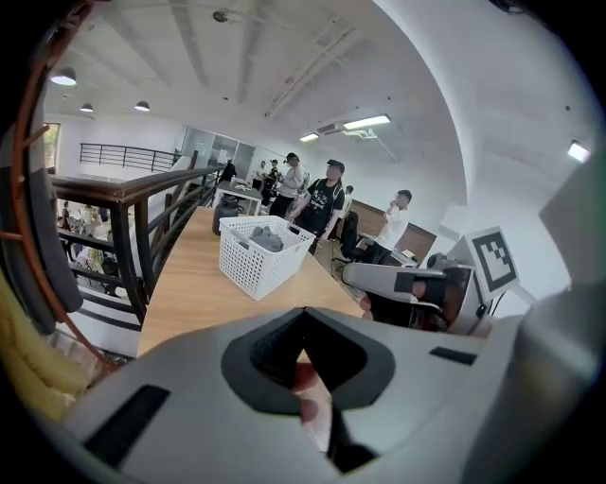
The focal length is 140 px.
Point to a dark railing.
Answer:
(142, 227)

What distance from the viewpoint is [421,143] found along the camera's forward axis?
2191 millimetres

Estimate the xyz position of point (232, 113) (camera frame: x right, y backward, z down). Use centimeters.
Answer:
(-256.4, -395.8, -462.5)

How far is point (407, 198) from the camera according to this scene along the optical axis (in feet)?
5.446

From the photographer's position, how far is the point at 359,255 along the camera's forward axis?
7.703 ft

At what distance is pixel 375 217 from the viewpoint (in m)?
3.469

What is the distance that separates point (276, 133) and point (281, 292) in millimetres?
6363

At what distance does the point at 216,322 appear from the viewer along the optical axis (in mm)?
324

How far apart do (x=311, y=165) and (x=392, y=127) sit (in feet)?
13.911

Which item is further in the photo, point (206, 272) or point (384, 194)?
point (384, 194)

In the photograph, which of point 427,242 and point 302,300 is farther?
point 427,242

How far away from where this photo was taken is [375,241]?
6.451ft

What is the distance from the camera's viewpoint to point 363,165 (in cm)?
385.6

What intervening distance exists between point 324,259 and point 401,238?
72.62 inches

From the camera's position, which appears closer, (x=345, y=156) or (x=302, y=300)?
(x=302, y=300)

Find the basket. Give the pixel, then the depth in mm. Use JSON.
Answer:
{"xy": [258, 257], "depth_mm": 391}

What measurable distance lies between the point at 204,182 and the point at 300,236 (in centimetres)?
158.9

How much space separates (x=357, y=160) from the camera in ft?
13.263

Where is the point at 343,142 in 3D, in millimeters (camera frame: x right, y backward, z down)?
(1474, -4395, -3420)
